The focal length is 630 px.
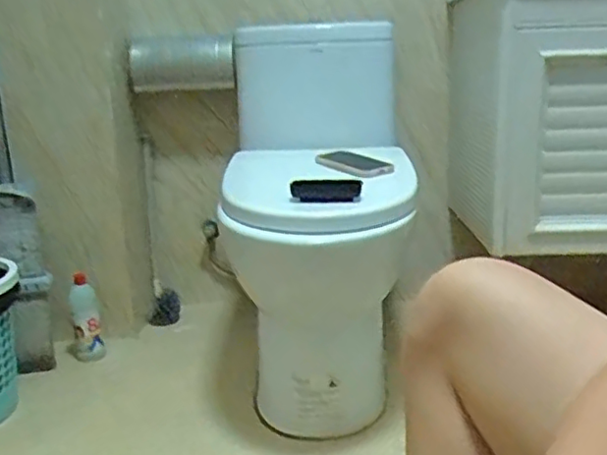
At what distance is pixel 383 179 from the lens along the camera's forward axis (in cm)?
111.4

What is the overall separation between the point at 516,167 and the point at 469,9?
504 millimetres

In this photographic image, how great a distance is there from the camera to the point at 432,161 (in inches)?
59.30

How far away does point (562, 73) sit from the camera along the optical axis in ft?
3.536

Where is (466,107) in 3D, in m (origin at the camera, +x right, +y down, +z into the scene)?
(0.382, -0.282, 1.479)

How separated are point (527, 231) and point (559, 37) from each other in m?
0.336

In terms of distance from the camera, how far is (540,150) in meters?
1.109

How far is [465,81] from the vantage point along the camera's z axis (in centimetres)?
145.4

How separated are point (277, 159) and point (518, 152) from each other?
0.450 m

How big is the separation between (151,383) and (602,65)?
3.531 ft

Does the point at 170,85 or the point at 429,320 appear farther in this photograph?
the point at 170,85

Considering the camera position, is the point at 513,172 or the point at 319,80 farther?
the point at 319,80

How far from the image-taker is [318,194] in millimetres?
960

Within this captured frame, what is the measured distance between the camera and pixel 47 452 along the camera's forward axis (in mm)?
1130

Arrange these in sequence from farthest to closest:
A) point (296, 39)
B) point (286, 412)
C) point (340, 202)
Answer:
point (296, 39) > point (286, 412) > point (340, 202)

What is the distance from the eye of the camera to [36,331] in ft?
4.084

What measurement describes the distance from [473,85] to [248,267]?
2.253ft

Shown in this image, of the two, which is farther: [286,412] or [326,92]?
[326,92]

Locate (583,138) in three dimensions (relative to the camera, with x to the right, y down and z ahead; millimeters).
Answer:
(495, -158, 1113)

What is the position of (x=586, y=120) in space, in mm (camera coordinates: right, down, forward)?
(498, -188, 1107)

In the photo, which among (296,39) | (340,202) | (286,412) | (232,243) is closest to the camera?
(340,202)

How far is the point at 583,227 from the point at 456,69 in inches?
19.69

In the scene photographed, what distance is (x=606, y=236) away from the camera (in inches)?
44.89
